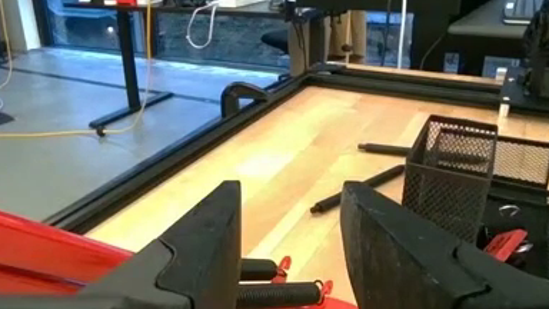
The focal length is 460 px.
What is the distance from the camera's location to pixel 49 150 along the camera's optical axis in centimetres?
252.0

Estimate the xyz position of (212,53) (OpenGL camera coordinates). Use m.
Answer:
(-0.481, 0.775, -3.496)

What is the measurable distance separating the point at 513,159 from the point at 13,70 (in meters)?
4.291

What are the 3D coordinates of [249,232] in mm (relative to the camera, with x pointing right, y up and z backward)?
(-23, -69, -415)

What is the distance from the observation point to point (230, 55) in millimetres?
3446

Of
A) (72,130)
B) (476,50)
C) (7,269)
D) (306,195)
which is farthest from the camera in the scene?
(72,130)

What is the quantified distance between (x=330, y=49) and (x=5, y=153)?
6.215ft

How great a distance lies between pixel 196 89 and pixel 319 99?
8.690ft

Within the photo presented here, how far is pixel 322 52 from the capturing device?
7.447 ft

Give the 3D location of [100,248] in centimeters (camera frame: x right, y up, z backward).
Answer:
(-5.0, -2.7, -13.0)

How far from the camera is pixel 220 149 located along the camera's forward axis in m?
0.576

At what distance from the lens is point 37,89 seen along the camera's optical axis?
3.406 m

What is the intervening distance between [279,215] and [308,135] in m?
0.213

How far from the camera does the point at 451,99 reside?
0.736 m

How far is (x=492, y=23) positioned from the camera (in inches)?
36.92

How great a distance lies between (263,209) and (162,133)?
7.824 feet

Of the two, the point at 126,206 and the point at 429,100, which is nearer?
the point at 126,206

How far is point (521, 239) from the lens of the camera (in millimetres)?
377

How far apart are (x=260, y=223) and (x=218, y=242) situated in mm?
352

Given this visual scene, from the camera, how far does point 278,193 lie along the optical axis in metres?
0.476

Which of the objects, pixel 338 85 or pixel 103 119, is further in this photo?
pixel 103 119

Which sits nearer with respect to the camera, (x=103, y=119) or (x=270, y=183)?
(x=270, y=183)

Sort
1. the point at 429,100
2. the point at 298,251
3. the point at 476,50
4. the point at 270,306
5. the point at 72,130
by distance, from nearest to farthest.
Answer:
the point at 270,306, the point at 298,251, the point at 429,100, the point at 476,50, the point at 72,130
